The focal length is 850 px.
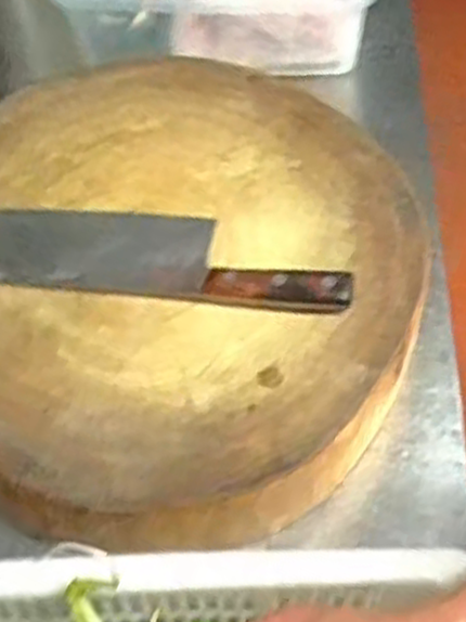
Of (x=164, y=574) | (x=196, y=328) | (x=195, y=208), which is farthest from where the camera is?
(x=195, y=208)

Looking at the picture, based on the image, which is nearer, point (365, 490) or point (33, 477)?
point (33, 477)

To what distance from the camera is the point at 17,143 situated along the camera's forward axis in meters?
0.803

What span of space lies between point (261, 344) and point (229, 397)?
48mm

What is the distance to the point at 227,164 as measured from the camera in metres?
0.769

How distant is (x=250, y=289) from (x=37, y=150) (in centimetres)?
26.1

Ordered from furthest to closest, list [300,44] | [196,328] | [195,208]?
[300,44]
[195,208]
[196,328]

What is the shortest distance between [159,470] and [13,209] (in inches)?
10.96

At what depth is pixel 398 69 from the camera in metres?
0.997

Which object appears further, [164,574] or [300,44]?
[300,44]

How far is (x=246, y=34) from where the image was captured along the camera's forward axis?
94.5cm

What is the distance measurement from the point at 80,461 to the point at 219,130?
0.339m

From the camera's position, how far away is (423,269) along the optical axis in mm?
699

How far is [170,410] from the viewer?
629mm

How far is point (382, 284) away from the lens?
668mm

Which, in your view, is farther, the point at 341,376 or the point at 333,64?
the point at 333,64

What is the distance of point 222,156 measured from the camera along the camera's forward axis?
0.772m

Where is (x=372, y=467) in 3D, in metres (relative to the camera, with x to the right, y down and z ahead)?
(0.115, 0.129, 0.691)

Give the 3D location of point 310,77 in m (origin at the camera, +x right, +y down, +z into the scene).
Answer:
(0.091, -0.268, 0.985)

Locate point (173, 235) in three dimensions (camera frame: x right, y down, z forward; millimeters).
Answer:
(-47, -61, 710)

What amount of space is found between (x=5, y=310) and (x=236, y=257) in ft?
0.610

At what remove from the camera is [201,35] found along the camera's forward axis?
961 millimetres

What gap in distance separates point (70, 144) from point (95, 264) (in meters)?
0.148
